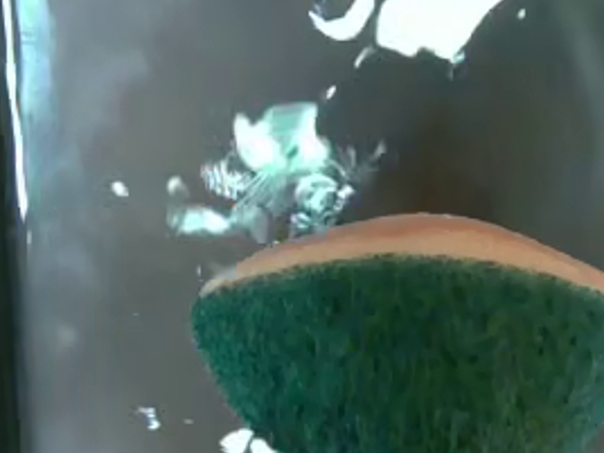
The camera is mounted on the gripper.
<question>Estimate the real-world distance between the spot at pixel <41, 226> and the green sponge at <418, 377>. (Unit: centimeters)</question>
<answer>12.8 cm</answer>
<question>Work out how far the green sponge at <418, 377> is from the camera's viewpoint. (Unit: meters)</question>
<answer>0.076 m</answer>
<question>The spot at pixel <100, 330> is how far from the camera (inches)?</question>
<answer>7.2 in</answer>
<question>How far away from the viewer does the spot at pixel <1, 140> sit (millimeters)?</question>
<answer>177 mm</answer>
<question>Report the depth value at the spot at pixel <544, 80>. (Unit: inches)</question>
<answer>6.4 in</answer>
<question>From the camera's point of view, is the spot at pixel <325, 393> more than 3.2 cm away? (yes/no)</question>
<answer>yes</answer>
